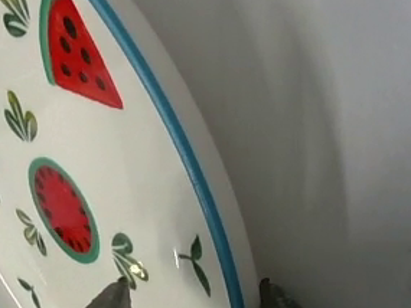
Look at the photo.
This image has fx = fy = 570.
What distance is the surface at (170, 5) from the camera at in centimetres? 14.9 cm.
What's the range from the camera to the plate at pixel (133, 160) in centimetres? Its depth is about 15.5 cm.
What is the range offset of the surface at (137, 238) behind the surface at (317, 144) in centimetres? Close to 4.6 cm.
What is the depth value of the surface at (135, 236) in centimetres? Depth: 17.0 cm.
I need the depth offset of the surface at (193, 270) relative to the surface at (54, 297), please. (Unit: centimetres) Depth difference is -8.8 cm.
